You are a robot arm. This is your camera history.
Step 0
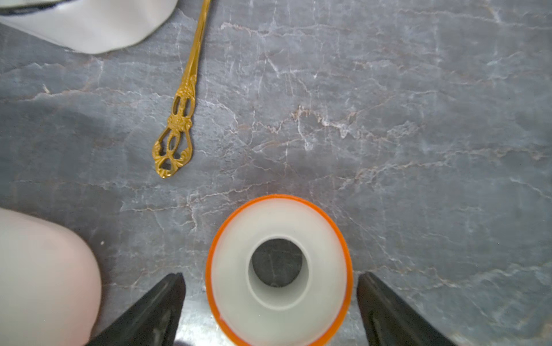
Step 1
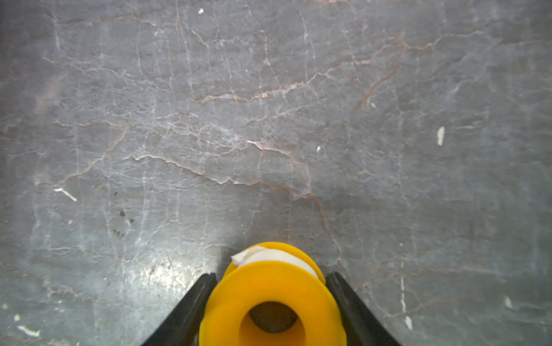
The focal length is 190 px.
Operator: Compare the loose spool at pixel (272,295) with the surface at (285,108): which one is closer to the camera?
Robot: For the loose spool at pixel (272,295) versus the surface at (285,108), closer to the camera is the loose spool at pixel (272,295).
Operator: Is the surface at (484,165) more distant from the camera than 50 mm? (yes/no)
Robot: Yes
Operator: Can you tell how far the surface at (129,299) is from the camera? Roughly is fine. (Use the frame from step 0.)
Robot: The camera's distance to the surface at (129,299) comes out to 116 mm.
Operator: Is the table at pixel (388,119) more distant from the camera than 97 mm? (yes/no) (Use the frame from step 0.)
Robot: Yes
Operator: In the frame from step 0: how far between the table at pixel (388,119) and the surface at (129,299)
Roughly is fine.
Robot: In the real scene, the table at pixel (388,119) and the surface at (129,299) are separated by 195 mm, point to point.
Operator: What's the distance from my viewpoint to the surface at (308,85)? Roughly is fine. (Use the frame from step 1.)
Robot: Along the camera's viewing axis, the surface at (308,85) is 104 mm out.
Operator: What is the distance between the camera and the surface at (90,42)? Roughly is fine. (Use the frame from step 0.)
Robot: The surface at (90,42) is at a depth of 121 mm.
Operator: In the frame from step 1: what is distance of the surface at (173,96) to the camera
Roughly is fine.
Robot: From where the picture was taken, the surface at (173,96) is about 108 mm away.
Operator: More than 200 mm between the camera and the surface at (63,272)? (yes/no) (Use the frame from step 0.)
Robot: No
